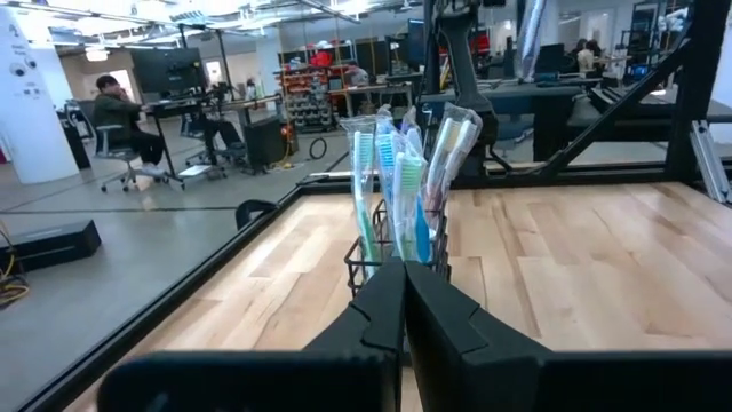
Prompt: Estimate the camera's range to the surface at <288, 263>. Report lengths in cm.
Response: 55

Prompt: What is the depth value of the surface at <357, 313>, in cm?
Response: 7

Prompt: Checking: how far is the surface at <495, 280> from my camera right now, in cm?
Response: 46

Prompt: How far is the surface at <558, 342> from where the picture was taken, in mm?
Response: 356

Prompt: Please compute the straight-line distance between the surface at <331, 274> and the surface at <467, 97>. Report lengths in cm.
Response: 42

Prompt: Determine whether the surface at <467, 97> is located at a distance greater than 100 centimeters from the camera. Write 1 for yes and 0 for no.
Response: 0

